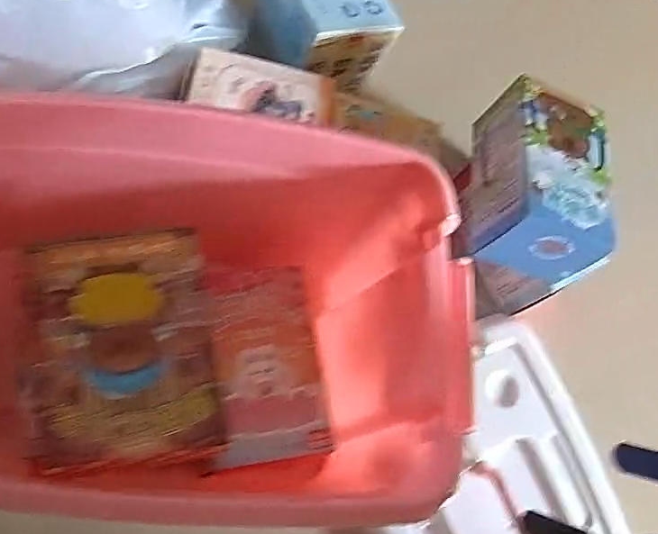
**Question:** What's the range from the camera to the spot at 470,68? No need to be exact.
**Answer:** approx. 24 in

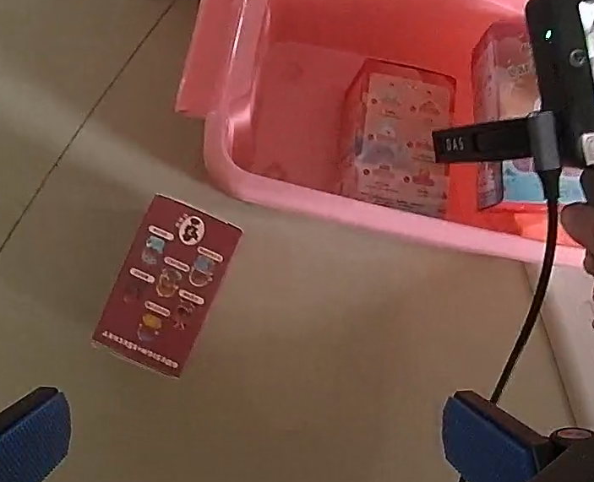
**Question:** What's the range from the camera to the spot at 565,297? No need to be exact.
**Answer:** approx. 19 in

